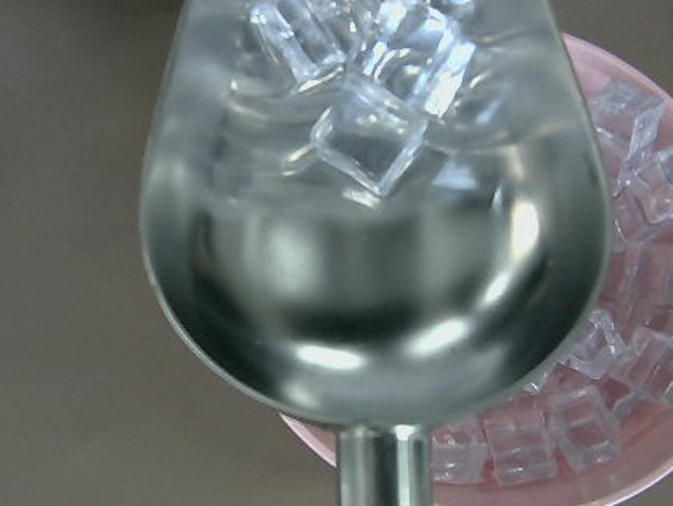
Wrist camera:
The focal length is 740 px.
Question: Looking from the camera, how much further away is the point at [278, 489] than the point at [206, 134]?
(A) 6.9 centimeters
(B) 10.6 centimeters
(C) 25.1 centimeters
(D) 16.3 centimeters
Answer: (D) 16.3 centimeters

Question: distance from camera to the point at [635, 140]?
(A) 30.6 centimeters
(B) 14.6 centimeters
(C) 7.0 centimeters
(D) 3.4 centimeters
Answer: (A) 30.6 centimeters

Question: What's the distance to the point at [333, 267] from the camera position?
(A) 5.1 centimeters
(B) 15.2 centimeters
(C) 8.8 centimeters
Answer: (B) 15.2 centimeters

